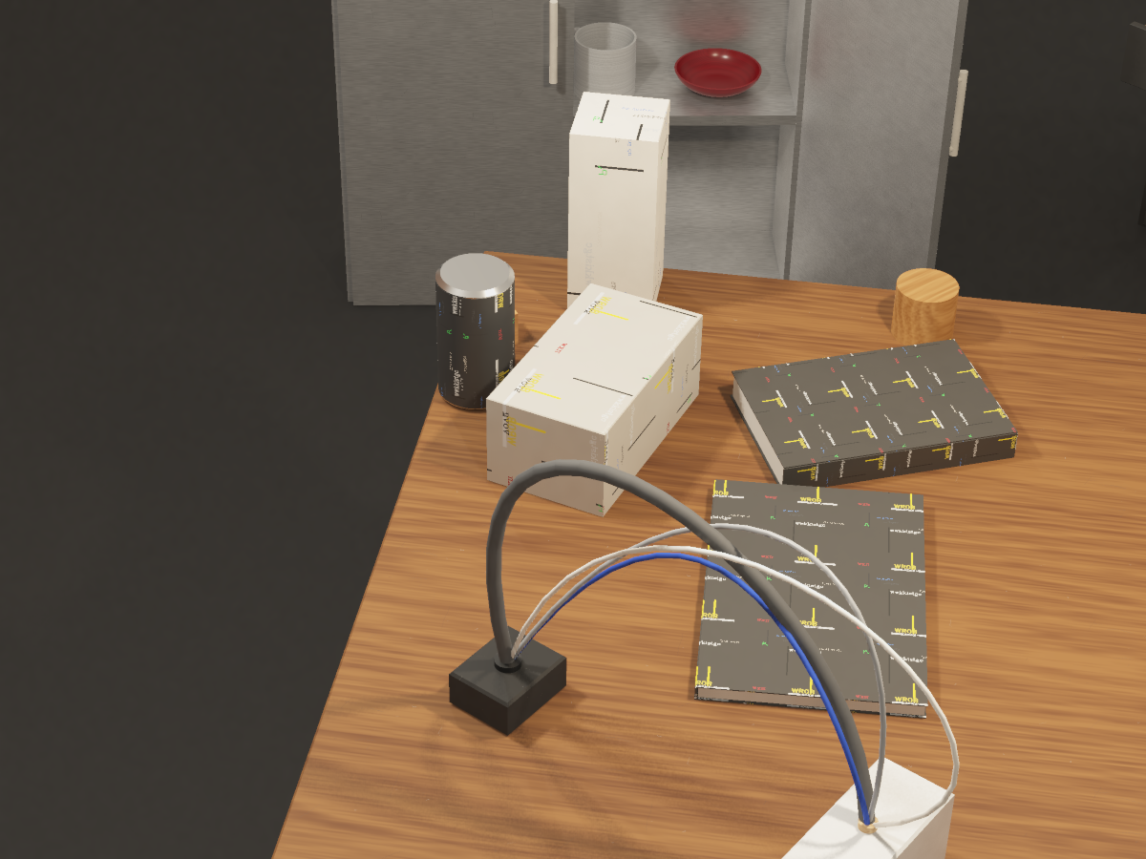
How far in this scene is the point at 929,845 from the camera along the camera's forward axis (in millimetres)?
1544

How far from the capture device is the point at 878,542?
183.3 centimetres

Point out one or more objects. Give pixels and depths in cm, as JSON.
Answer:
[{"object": "book", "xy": [872, 415], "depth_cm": 194.4}]

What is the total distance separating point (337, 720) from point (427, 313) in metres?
1.78

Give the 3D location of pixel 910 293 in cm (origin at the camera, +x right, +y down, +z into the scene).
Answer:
(29.7, -12.0, 204.9)

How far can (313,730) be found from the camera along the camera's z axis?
2.73 metres

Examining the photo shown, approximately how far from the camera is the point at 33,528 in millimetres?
3017

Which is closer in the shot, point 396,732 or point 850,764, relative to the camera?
point 850,764

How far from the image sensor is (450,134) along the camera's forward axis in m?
3.27

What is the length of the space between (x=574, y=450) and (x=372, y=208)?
1551 mm

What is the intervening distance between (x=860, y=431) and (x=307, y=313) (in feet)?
5.35

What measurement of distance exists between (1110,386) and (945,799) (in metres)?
0.67

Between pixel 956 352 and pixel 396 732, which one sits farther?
pixel 956 352

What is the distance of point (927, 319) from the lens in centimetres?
204.9

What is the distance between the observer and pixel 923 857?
154.3 cm

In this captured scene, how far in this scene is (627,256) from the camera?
2.06 meters

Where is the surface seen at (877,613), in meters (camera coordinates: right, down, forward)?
(0.230, 0.139, 1.766)

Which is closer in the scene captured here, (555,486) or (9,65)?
(555,486)
